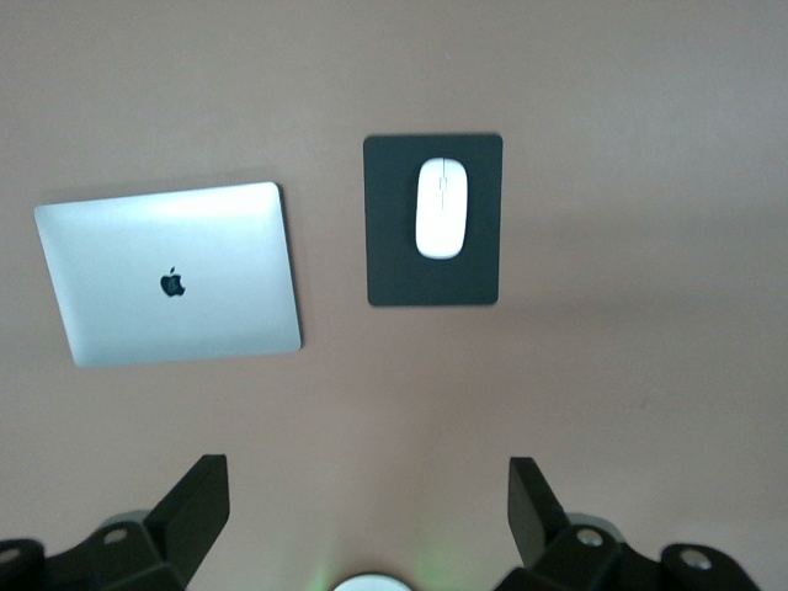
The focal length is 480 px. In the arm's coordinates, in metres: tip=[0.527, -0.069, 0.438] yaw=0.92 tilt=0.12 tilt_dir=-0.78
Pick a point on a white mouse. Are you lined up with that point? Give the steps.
White mouse: pixel (441, 202)
Going straight down, the gripper lands at: (394, 277)
Offset right in the image ≈ 0.056 m
Offset up in the image ≈ 0.092 m
Image right, in the arm's axes = (cos(yaw), sin(yaw)) = (cos(0.92), sin(0.92)) = (0.606, 0.796)
Image up, in the arm's axes = (-sin(yaw), cos(yaw)) = (-0.796, 0.606)
Move = offset right · image right + offset up · image up = 0.056 · (0.606, 0.796) + 0.092 · (-0.796, 0.606) = (-0.039, 0.100) m
New position = tip + move = (0.527, -0.069) + (-0.039, 0.100) = (0.488, 0.031) m
Distance to move = √((-0.039)² + 0.100²) = 0.107 m
Lined up (within 0.02 m)? 0.107 ≥ 0.02, so no
